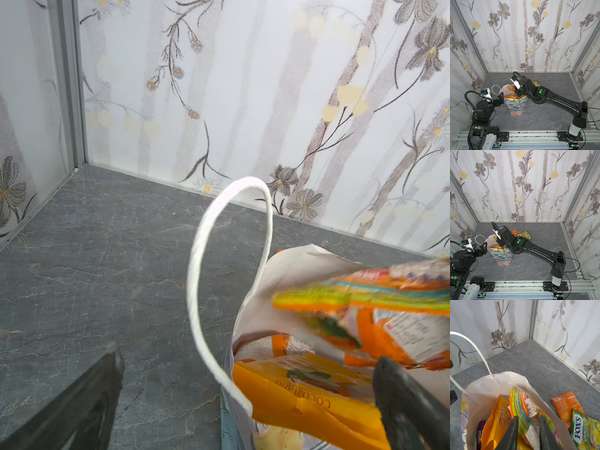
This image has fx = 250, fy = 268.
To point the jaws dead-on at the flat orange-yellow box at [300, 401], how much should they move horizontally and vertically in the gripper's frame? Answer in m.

right 0.037 / down 0.089

